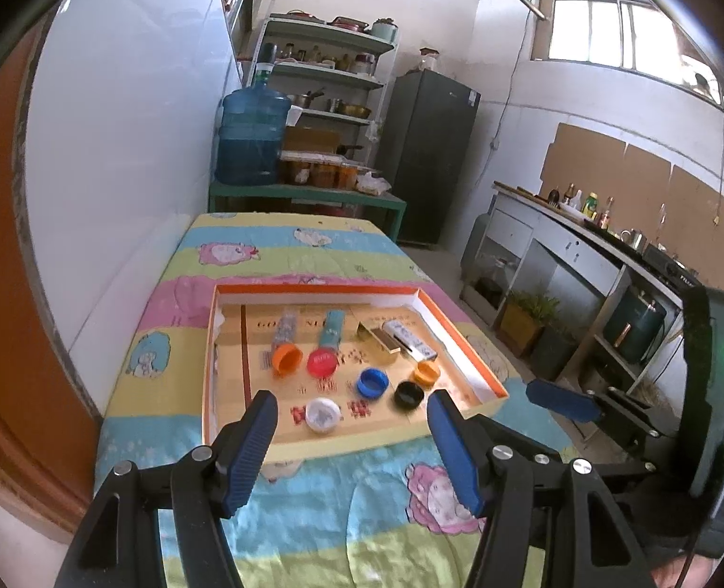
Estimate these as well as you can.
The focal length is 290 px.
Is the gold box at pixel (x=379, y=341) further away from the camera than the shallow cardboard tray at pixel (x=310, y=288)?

nope

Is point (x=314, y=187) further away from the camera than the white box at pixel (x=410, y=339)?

yep

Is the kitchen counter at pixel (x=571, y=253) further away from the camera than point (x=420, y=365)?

yep

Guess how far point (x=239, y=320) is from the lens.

33.0cm

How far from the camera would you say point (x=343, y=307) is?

40.4cm

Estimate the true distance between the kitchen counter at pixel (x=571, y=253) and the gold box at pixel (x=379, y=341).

115.9cm

